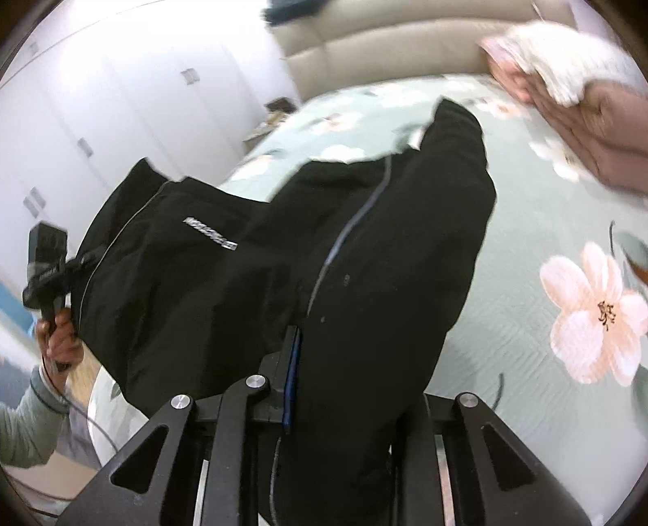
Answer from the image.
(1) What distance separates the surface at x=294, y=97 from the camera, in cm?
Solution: approx. 159.4 centimetres
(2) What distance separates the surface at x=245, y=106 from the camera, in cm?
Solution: approx. 163.6 centimetres
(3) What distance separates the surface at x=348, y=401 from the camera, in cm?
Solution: approx. 7.6 centimetres
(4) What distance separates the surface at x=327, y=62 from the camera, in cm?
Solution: approx. 111.8 centimetres
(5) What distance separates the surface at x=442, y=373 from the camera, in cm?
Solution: approx. 19.3 centimetres
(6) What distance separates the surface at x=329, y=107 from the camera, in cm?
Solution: approx. 99.6 centimetres
